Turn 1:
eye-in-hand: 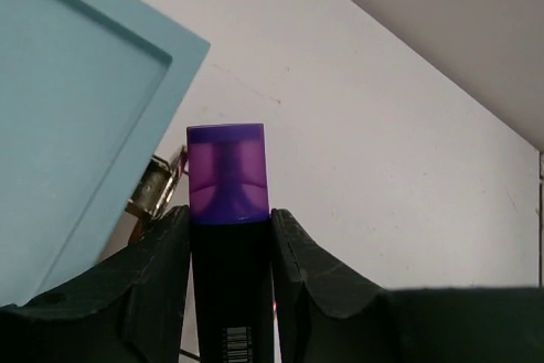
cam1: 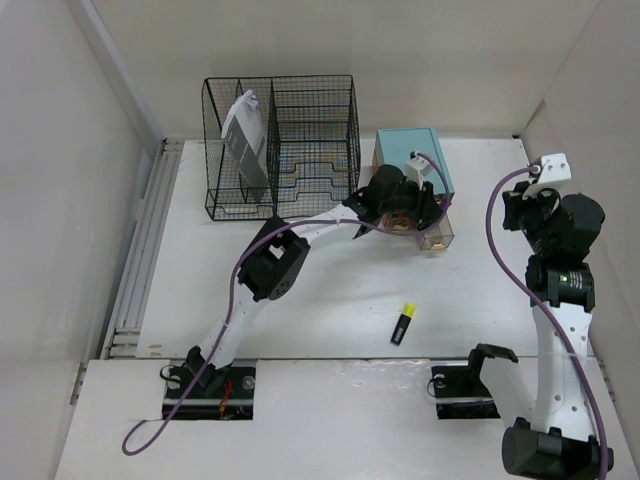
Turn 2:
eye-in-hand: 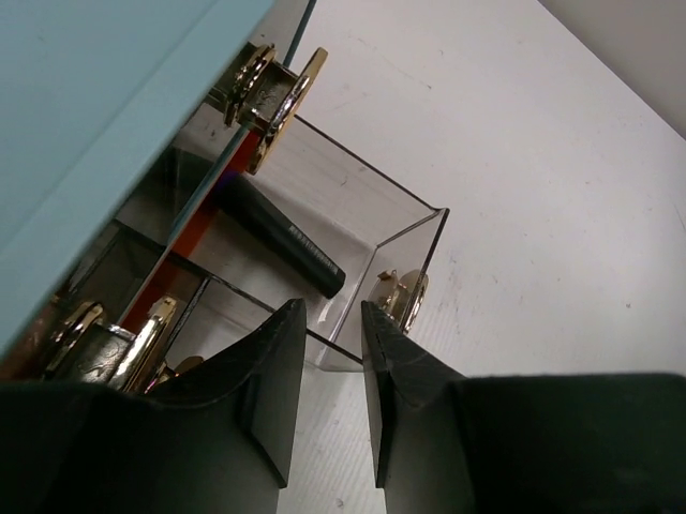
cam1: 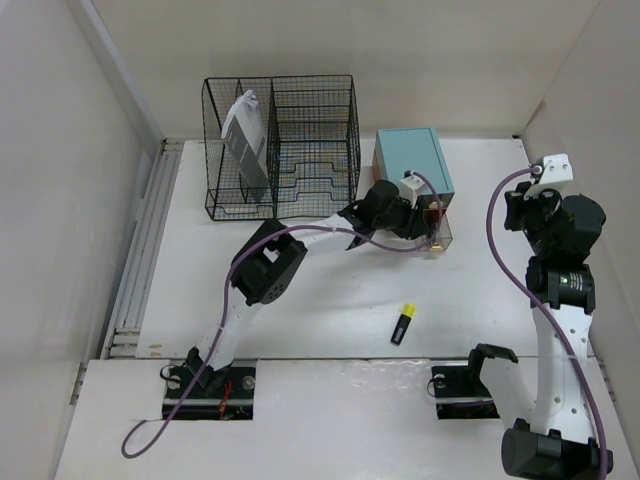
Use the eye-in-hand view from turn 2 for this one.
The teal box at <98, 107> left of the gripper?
Yes.
